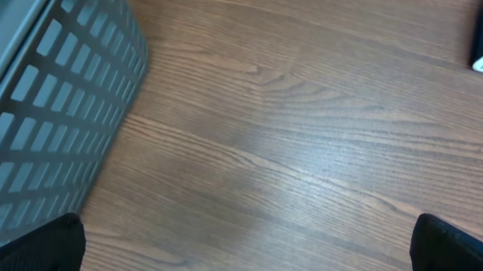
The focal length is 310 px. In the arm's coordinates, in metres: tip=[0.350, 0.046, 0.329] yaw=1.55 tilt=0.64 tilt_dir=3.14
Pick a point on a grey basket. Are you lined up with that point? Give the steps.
Grey basket: at (5, 148)
Going straight down, the gripper lands at: (243, 190)
Error right in the picture ≈ -0.169 m
Error up in the picture ≈ 0.035 m
Picture right, in the arm's axes = (cos(yaw), sin(yaw)) = (cos(1.55), sin(1.55)) = (0.021, 1.000)
Picture up, in the arm's axes = (-sin(yaw), cos(yaw)) = (-1.000, 0.021)
Move = error right × picture right + error up × picture up = -0.169 × (0.021, 1.000) + 0.035 × (-1.000, 0.021) = (-0.039, -0.168) m
Target = tip + move = (0.350, 0.046) + (-0.039, -0.168) = (0.311, -0.122) m
Distance to move = √((-0.039)² + (-0.168)²) = 0.172 m
Lined up (within 0.02 m)? 0.172 ≥ 0.02, so no
